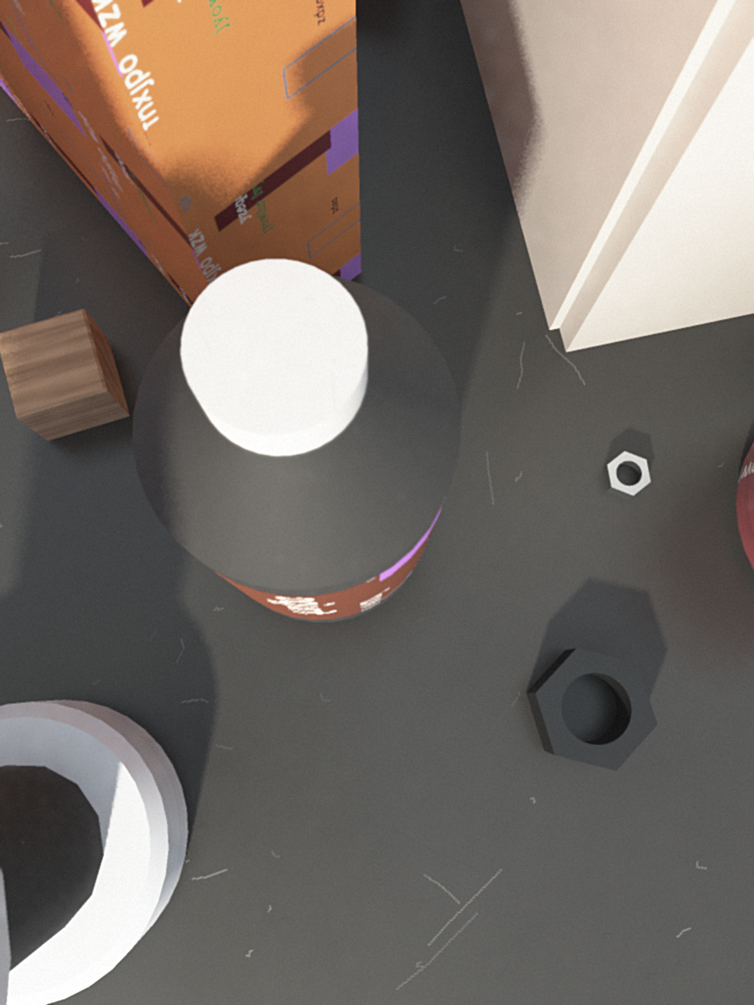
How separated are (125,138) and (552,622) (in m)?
0.19

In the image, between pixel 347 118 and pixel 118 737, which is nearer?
pixel 347 118

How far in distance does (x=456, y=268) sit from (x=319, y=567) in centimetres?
16.7

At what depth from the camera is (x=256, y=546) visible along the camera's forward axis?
178mm

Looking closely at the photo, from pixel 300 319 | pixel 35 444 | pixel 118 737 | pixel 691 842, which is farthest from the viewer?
pixel 35 444

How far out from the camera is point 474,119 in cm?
32.5

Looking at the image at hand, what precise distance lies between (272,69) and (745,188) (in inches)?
4.48

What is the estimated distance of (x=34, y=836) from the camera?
0.20 m

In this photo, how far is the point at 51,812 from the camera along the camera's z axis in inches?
8.61

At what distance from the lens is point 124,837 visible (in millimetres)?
244

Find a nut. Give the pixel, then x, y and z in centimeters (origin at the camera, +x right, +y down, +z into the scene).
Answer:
(635, 466), at (8.5, -1.2, 29.7)

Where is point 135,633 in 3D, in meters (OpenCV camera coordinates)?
(-0.077, 0.042, 0.289)

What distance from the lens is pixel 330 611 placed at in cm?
24.9

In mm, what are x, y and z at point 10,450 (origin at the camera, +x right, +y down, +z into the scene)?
(-121, -17, 300)

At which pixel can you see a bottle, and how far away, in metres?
(306, 447), 0.154 metres

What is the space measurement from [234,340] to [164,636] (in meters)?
0.16

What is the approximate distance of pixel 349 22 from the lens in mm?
192

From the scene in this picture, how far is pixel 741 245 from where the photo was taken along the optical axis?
0.25m

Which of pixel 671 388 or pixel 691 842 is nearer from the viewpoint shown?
pixel 691 842
